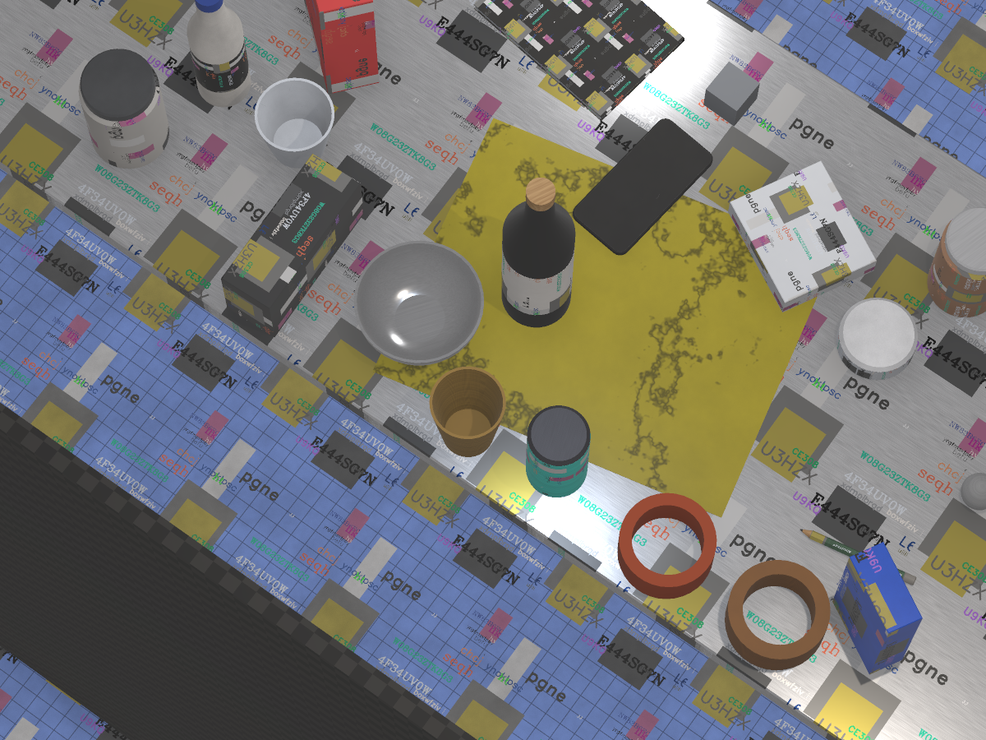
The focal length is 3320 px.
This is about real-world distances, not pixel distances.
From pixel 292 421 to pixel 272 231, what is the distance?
915 millimetres

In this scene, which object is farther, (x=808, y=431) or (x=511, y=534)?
(x=511, y=534)

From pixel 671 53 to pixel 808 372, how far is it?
1.323 ft

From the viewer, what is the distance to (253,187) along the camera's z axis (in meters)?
3.662

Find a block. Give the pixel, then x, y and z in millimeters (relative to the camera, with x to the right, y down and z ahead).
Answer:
(731, 94), at (263, -303, 3653)

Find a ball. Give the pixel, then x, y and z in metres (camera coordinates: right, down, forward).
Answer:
[974,491], at (0.510, 0.128, 3.511)

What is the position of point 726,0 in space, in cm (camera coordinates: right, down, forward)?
(32.7, -51.6, 463.7)

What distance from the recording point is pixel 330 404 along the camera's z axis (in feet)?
14.575

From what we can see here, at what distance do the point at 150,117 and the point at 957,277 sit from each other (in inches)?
34.58

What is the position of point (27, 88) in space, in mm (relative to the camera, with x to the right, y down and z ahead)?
(-519, -314, 3699)

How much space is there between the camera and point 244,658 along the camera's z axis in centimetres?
321.0

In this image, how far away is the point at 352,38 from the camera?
11.727ft

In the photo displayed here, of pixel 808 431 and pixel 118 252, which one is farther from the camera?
pixel 118 252

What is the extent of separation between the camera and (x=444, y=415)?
3.552 m

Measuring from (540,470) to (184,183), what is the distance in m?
0.534

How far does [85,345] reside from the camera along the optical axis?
446.9cm

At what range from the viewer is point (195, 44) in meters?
3.559

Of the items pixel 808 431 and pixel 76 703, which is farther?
pixel 76 703

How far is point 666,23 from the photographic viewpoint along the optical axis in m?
3.715
